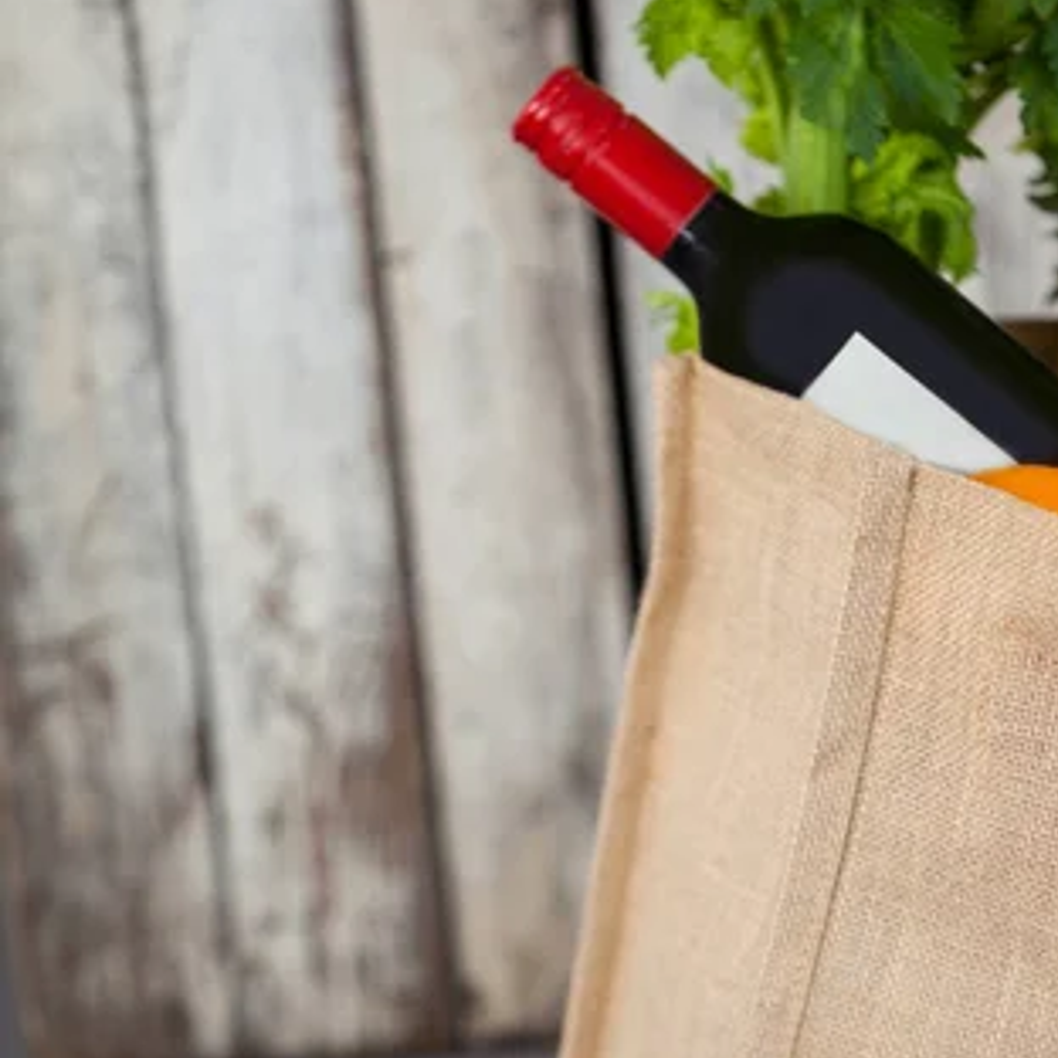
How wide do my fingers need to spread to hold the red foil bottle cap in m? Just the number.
0.03

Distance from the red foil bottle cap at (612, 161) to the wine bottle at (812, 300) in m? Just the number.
0.08

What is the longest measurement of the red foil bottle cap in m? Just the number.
0.06

